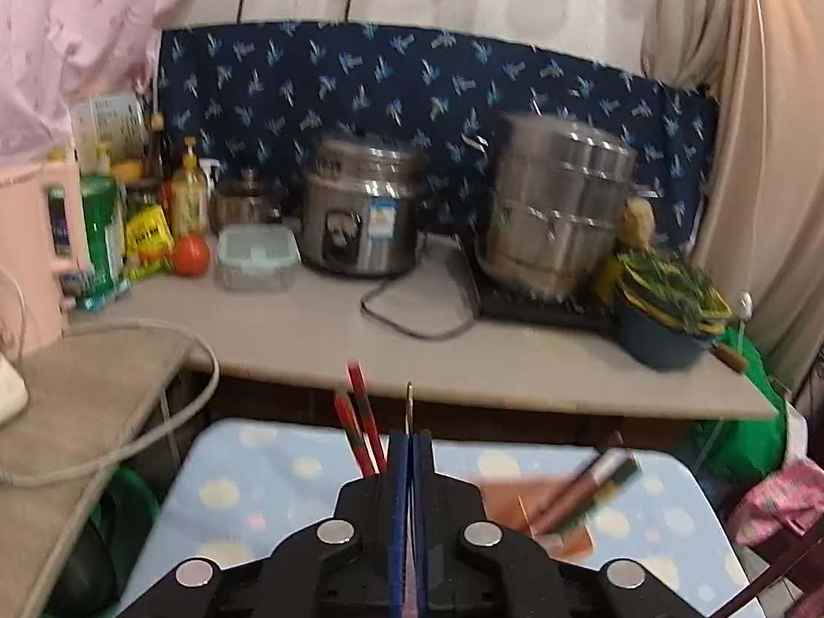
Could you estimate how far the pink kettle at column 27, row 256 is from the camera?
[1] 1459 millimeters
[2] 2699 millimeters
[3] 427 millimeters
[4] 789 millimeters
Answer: 3
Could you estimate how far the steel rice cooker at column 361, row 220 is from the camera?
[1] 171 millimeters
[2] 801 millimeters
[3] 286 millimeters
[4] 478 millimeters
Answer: 2
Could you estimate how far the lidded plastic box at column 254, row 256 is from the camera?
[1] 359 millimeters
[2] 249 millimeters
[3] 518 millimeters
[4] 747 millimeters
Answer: 4
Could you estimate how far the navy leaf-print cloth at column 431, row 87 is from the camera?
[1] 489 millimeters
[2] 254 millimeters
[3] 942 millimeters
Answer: 3
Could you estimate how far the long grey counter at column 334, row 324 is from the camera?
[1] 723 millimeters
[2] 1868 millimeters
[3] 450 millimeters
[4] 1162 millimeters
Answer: 1
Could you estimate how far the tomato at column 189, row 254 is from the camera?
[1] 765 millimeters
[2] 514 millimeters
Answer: 1
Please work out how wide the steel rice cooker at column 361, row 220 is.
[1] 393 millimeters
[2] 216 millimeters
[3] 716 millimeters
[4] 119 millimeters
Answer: 2
